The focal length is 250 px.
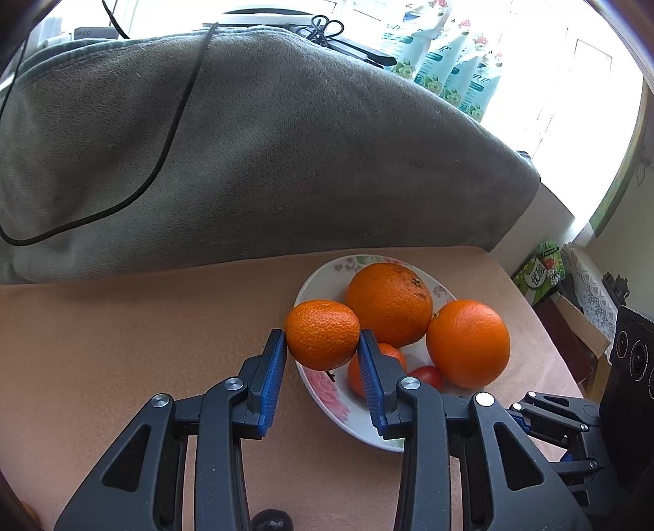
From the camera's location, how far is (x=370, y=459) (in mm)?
138

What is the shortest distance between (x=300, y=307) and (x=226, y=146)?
10.3 centimetres

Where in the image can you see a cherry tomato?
[427, 375]

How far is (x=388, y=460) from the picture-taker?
13.8cm

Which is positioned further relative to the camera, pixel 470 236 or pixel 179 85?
pixel 470 236

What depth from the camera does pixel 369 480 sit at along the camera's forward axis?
0.411 ft

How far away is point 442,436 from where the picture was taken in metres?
0.052

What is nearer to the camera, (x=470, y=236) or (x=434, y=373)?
(x=434, y=373)

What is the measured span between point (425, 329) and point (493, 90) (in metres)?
0.487

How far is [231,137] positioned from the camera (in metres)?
0.127

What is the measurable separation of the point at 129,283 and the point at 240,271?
10.2 centimetres

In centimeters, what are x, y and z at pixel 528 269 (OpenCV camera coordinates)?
(63.4, -0.6, 58.1)

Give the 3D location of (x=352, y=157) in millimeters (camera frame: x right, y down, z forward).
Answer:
(21, -81, 166)

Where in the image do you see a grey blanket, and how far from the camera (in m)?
(245, 143), 0.130 m

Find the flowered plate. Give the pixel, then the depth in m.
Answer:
(327, 282), 0.207 m

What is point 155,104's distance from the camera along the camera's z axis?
0.096 m

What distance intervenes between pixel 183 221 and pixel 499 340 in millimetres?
235

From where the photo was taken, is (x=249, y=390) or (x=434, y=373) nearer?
(x=249, y=390)

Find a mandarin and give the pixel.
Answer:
(322, 334)

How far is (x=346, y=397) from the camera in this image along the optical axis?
0.500 ft

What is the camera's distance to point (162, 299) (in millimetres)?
172
